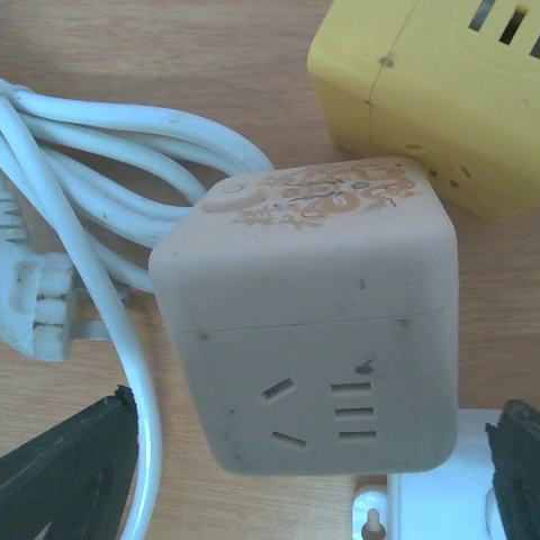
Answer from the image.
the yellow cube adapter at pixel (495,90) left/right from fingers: Right 34 mm.
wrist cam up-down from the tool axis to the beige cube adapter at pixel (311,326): Up 29 mm.
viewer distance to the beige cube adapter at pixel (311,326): 78 mm.
